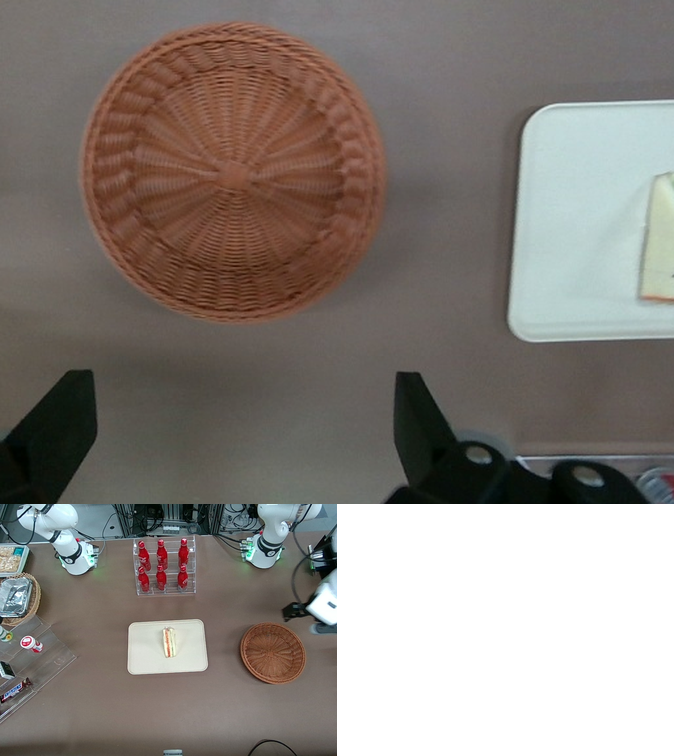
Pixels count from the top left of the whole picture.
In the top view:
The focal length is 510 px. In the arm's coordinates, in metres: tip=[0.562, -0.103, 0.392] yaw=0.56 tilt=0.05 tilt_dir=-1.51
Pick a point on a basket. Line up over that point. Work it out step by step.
Basket: pixel (234, 170)
Spot straight below the gripper: (281, 191)
Error right in the image ≈ -0.049 m
Error up in the image ≈ 0.021 m
Image right, in the arm's axes = (cos(yaw), sin(yaw)) = (cos(0.56), sin(0.56)) = (0.847, 0.531)
Image up, in the arm's axes = (-sin(yaw), cos(yaw)) = (-0.531, 0.847)
Move = error right * image right + error up * image up = -0.049 * (0.847, 0.531) + 0.021 * (-0.531, 0.847) = (-0.053, -0.008) m
Goal = tip + move = (0.562, -0.103) + (-0.053, -0.008) = (0.509, -0.111) m
Distance to move = sqrt((-0.053)^2 + (-0.008)^2) = 0.054 m
Lined up already (within 0.02 m)? 0.054 >= 0.02, so no
